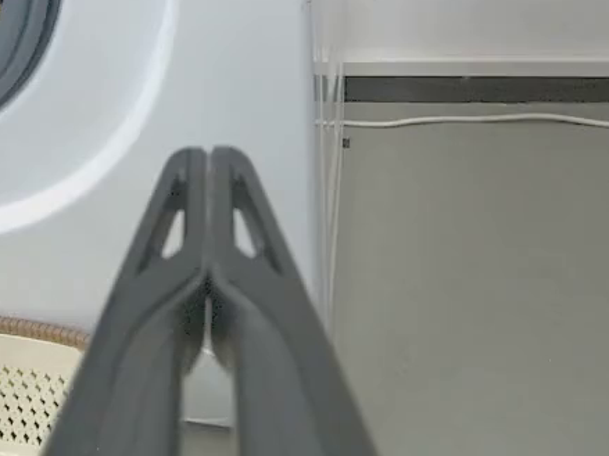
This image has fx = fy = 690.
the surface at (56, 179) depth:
0.439m
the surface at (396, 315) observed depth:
0.721m
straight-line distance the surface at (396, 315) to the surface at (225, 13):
0.455m
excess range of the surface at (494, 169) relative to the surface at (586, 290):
0.130m
